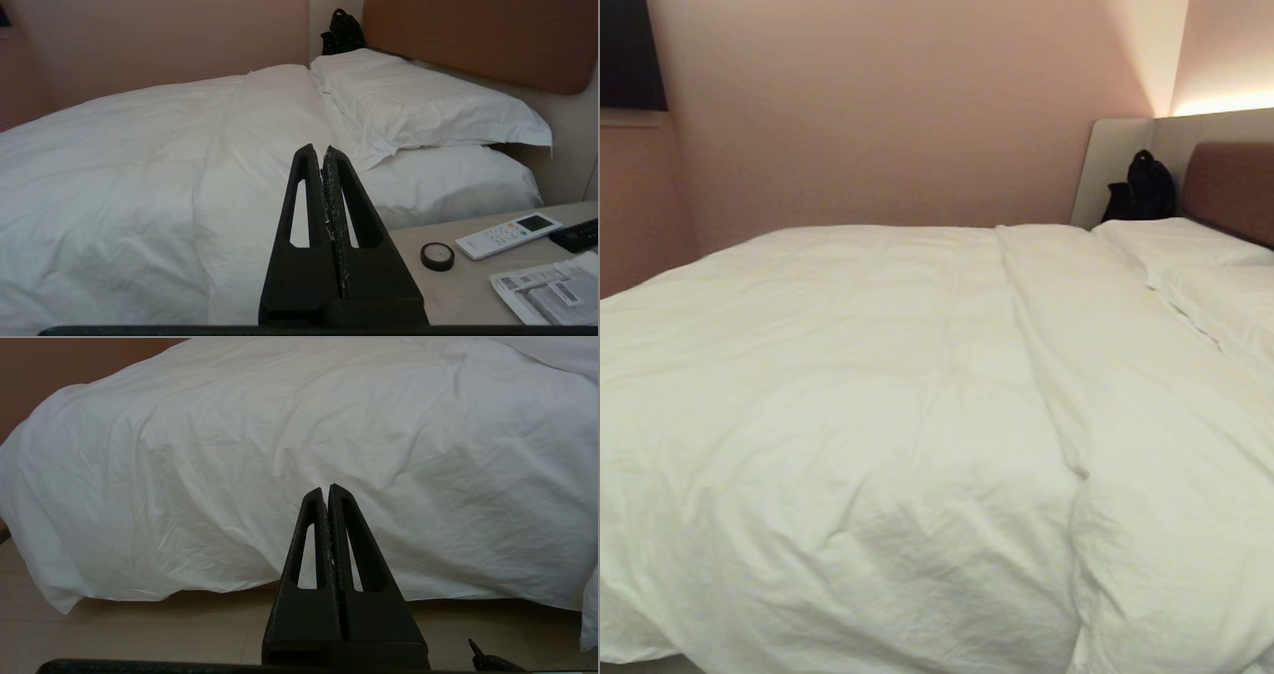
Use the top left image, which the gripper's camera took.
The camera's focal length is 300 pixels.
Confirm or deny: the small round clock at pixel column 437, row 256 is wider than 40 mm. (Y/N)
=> Y.
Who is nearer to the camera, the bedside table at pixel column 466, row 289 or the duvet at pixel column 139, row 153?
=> bedside table
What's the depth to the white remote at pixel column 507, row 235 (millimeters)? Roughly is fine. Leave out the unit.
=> 542
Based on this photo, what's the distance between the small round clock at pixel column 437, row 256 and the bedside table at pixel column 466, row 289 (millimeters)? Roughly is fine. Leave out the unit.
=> 70
